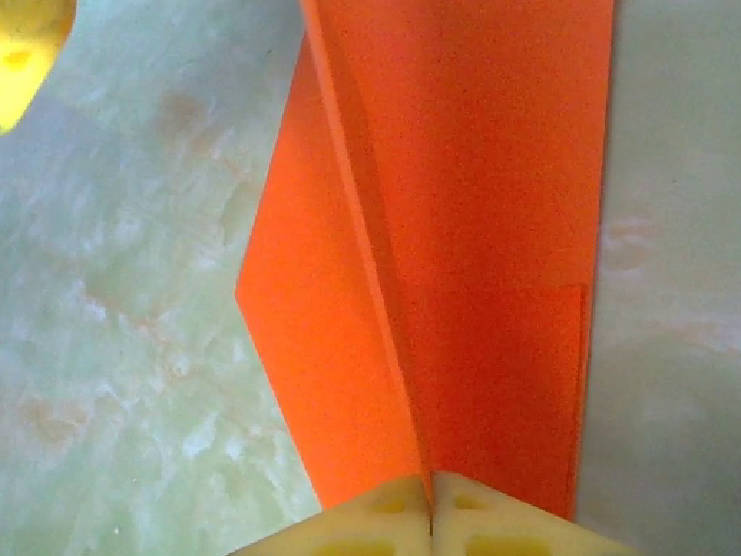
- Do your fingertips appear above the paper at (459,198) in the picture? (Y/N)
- N
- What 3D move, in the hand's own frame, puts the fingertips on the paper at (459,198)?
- right: 0.6 centimetres, then up: 4.0 centimetres, then forward: 4.3 centimetres
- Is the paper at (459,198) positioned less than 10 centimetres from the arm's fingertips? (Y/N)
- Y
